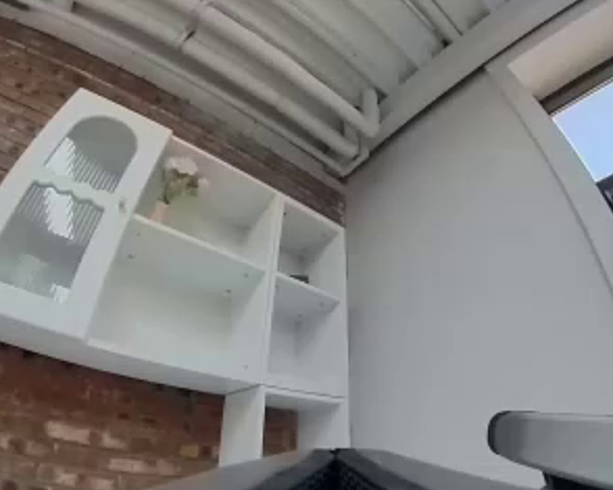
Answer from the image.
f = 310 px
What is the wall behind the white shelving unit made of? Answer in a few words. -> Reddish-brown brick
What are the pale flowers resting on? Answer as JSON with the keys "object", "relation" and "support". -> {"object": "pale flowers in a vase", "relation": "on", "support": "white shelf"}
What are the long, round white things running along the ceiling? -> Pipes
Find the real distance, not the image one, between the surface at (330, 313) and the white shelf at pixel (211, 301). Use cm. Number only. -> 40.3
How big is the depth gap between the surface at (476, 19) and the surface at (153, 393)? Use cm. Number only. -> 54.4
